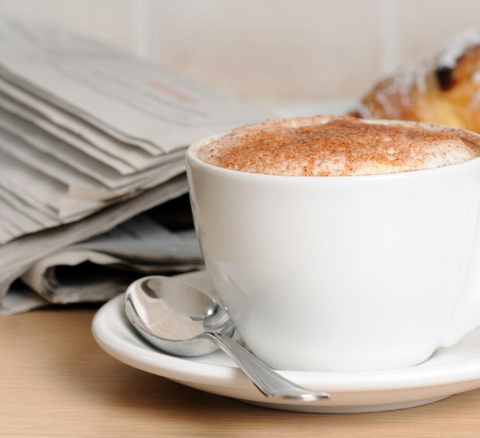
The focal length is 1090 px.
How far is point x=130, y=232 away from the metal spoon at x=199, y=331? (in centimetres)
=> 9.1 cm.
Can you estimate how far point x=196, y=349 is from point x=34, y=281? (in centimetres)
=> 9.2 cm.
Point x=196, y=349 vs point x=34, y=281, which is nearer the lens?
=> Point x=196, y=349.
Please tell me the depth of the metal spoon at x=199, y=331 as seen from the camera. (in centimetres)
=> 32.4 cm.
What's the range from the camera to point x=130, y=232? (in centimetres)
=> 40.6 cm.
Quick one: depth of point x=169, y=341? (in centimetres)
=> 30.6 cm.
